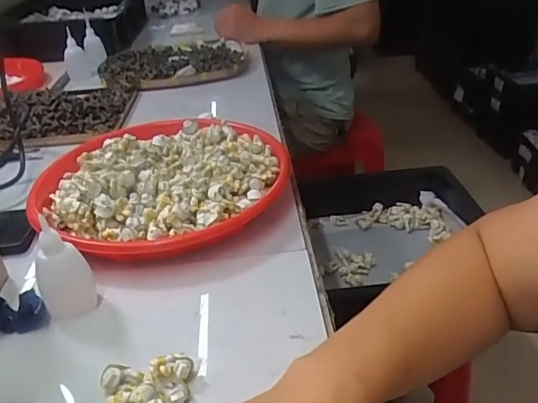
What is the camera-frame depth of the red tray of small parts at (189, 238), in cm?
56.1
